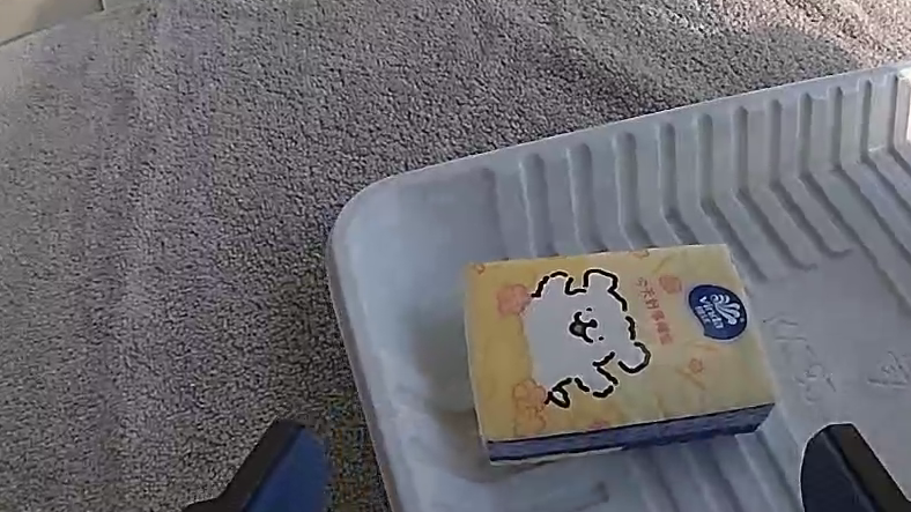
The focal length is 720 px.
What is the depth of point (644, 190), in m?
0.232
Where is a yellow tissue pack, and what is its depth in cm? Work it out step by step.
Location: (619, 346)
Edge pixels: (469, 366), (757, 329)
Size in pixels = √((757 - 469)² + (366 - 329)²) = 290 px
Physical size ≈ 7.4 cm
Distance = focal length × physical size / size in pixels = 720 × 7.4 / 290 = 18.4 cm
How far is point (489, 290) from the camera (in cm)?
18.6
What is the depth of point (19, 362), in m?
0.188
